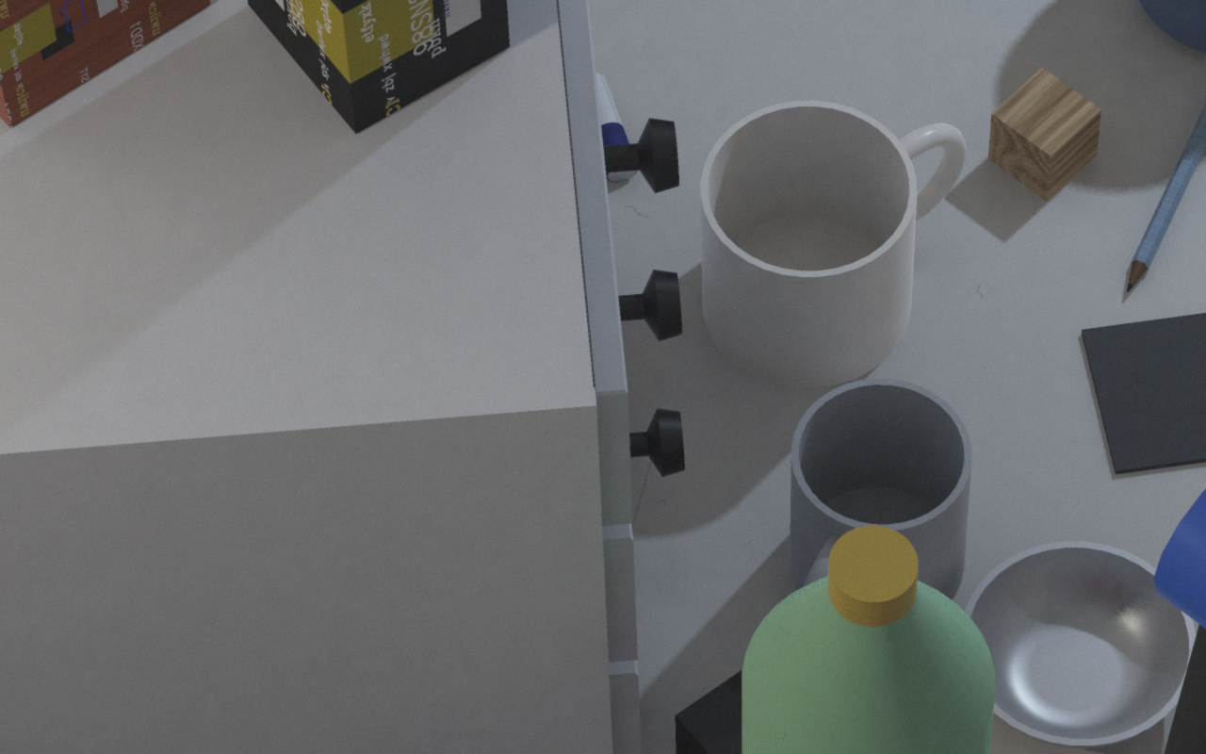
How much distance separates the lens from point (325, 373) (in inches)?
67.15

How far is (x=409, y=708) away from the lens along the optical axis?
1.859 metres

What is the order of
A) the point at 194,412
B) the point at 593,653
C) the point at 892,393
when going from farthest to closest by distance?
the point at 892,393
the point at 593,653
the point at 194,412

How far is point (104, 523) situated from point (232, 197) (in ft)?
0.406

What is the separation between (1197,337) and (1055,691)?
0.598ft

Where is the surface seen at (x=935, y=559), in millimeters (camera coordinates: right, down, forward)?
(131, 72, 1956)

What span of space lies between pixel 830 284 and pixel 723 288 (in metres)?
0.054

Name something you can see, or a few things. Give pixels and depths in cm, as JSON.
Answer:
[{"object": "bowl", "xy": [1081, 644], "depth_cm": 198.3}]

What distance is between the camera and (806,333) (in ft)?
6.640

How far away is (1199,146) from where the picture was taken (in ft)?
6.930

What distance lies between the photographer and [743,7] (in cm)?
216.8

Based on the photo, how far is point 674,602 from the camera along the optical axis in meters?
2.003

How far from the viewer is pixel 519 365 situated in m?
1.706

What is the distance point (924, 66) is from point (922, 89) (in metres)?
0.012

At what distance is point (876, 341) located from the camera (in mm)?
2047

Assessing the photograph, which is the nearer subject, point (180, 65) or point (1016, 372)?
point (180, 65)

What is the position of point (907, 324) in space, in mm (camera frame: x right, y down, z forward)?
(128, -22, 2075)

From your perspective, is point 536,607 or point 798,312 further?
point 798,312
